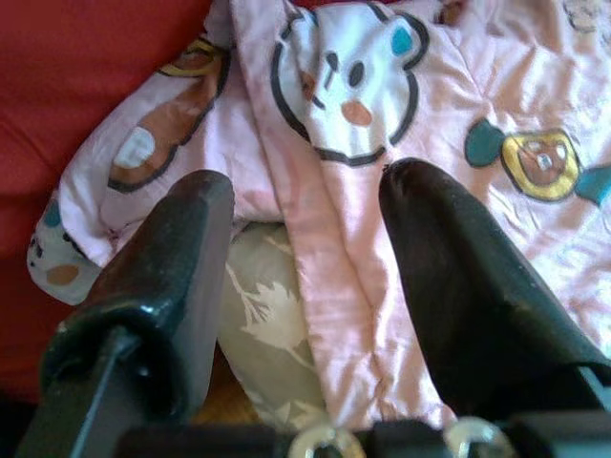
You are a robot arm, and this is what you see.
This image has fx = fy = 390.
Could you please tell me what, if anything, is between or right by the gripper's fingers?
Pink printed fabric

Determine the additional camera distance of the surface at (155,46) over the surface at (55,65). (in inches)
Roughly 2.7 in.

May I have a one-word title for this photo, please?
Fabric

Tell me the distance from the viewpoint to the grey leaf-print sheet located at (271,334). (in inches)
Roughly 13.3 in.

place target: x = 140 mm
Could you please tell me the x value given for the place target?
The place target's x value is 140 mm.

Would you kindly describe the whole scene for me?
Two dark gripper fingers reach over a crumpled piece of pale pink fabric printed with cartoon animals. Beneath it is a greyish-green fabric with a pale leaf pattern, and a red surface lies to the left.

